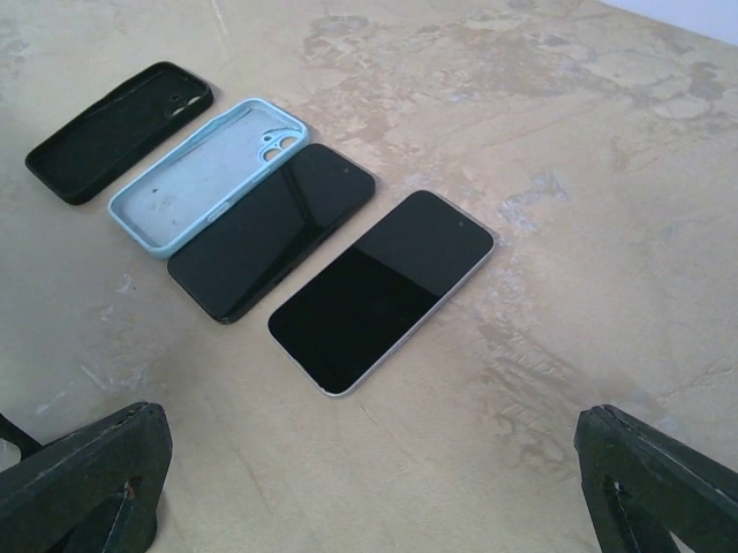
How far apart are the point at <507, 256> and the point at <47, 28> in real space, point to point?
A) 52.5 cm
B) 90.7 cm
A)
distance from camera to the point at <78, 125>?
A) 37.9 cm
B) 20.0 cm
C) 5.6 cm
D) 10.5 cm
A)
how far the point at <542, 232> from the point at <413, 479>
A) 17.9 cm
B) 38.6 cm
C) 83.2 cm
A)
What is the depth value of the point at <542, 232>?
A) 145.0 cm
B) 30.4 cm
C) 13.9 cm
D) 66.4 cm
B)
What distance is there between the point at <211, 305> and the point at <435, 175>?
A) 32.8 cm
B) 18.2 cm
B)
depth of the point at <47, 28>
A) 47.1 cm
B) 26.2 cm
A)
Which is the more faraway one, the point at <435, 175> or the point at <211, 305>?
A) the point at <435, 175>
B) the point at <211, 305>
A)
